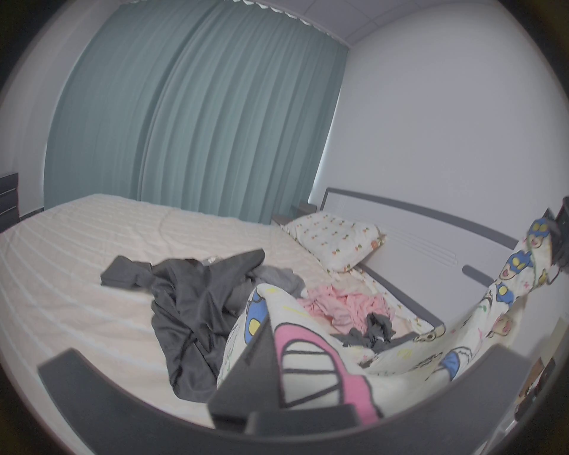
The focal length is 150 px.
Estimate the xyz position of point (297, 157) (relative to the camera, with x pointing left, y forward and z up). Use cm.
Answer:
(-13.6, 154.8, 74.8)

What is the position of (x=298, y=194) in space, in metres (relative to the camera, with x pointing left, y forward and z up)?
(-0.161, 1.713, 0.369)

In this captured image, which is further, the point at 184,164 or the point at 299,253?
the point at 184,164

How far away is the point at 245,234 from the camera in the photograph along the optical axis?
91.2 cm

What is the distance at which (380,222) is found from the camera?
827 mm

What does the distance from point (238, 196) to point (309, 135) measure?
98.0 centimetres

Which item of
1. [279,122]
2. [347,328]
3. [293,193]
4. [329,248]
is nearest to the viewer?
[347,328]

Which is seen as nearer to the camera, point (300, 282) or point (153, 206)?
point (300, 282)

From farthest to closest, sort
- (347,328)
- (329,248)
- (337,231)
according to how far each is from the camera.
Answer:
1. (337,231)
2. (329,248)
3. (347,328)

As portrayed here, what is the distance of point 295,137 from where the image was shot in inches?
57.50

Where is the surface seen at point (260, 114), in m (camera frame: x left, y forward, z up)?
(0.222, 1.212, 1.042)

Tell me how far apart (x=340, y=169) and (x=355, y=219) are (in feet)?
1.733

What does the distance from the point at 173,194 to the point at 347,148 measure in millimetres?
1614

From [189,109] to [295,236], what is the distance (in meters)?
1.417

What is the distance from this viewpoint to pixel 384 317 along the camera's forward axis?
1.123 feet

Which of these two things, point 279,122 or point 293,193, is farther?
point 293,193

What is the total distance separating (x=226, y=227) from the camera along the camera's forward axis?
0.938m

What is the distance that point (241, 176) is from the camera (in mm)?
1359

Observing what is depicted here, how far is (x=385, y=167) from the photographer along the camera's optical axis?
85.6cm

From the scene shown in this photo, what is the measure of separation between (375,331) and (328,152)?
1.588m

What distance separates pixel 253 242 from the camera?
0.828 meters

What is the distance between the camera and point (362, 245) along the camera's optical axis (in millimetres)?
777

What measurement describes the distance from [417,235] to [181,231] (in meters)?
1.175
